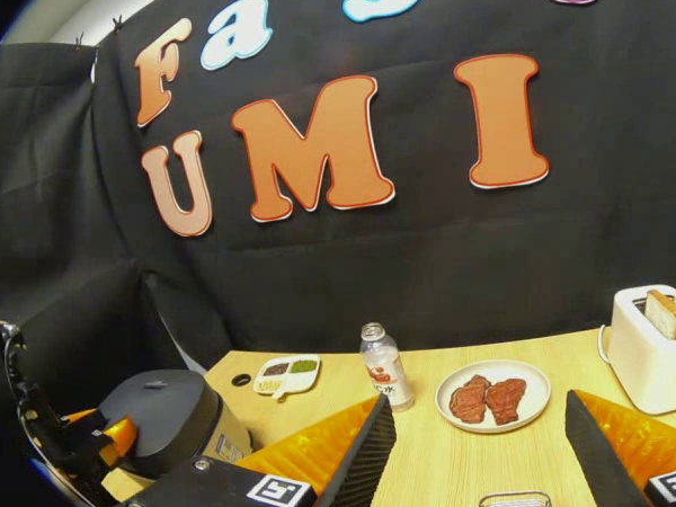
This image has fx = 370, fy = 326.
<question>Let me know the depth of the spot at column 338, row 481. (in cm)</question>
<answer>8.8</answer>
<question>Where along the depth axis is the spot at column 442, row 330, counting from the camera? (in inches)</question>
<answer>29.3</answer>
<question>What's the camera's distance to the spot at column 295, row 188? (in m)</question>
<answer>0.762</answer>
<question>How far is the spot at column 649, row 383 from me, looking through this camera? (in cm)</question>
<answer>29.7</answer>
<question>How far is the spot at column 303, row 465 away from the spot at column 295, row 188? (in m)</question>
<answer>0.706</answer>
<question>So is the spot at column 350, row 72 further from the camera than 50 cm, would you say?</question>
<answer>yep</answer>
